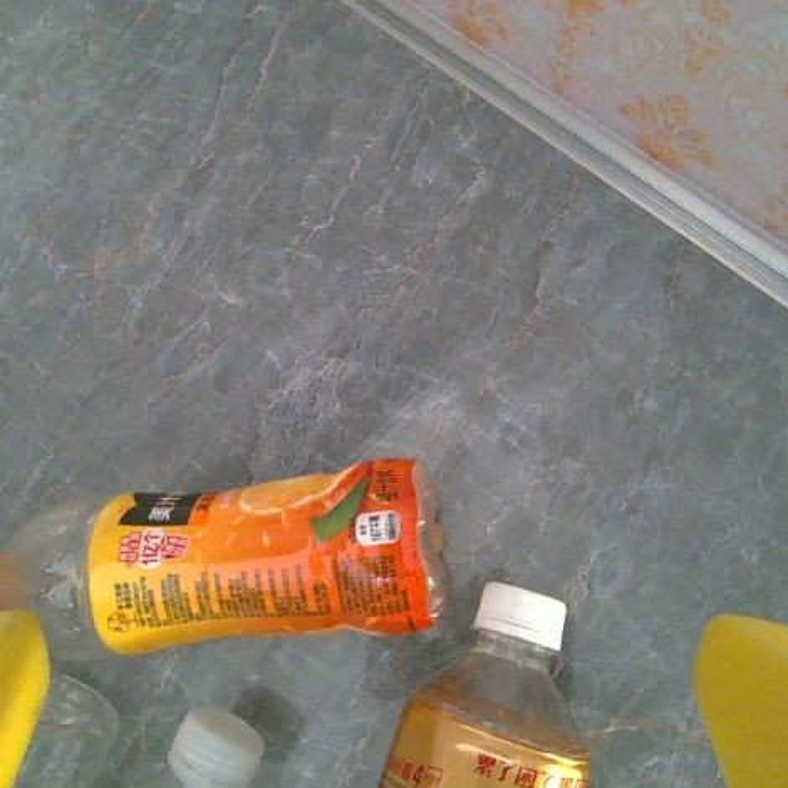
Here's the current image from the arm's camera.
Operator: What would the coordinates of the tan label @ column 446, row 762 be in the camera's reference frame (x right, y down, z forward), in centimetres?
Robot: (2.3, 10.9, 19.5)
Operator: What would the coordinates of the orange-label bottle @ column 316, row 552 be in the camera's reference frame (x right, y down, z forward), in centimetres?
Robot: (-1.8, 5.3, 22.4)
